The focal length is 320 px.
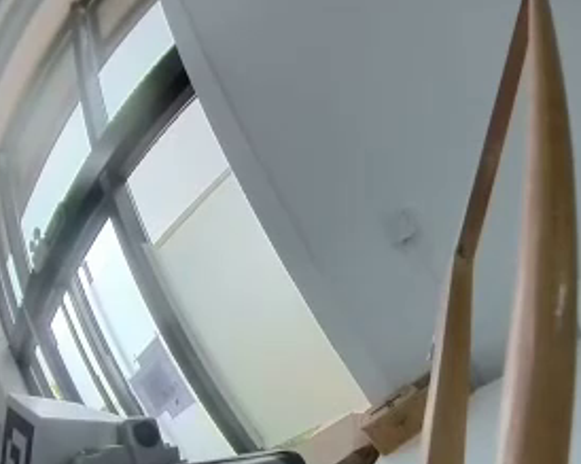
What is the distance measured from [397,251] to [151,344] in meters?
1.634

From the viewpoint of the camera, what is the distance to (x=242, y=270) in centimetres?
157.5

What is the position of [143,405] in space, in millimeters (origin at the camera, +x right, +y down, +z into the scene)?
(-1040, 1040, 2005)

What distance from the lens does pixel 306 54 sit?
1.093 m

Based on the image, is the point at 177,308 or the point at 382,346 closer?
the point at 382,346

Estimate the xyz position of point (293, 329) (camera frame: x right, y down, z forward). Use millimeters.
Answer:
(-1, 423, 1421)

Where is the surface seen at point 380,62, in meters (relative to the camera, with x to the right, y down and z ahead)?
(0.235, -0.531, 0.961)

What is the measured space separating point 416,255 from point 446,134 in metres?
0.358

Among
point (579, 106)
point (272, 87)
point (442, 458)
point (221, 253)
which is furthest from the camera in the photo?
point (221, 253)

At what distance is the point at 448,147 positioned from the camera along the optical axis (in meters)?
0.837

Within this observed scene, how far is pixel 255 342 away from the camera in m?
1.540

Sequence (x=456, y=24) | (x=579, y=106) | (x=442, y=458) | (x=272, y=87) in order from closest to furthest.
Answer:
1. (x=442, y=458)
2. (x=579, y=106)
3. (x=456, y=24)
4. (x=272, y=87)

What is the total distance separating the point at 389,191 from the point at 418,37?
49.7 cm

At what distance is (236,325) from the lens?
1.601 meters

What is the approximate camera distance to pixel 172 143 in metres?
1.908

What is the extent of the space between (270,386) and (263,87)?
126.6cm

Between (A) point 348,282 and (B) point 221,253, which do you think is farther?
(B) point 221,253

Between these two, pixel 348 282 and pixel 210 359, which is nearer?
pixel 348 282

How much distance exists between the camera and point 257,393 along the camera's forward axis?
154.6 cm

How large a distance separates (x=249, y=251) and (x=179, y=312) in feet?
1.934

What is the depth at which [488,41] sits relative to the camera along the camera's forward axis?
2.622ft

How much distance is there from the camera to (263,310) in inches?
59.39

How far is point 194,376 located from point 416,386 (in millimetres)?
1314
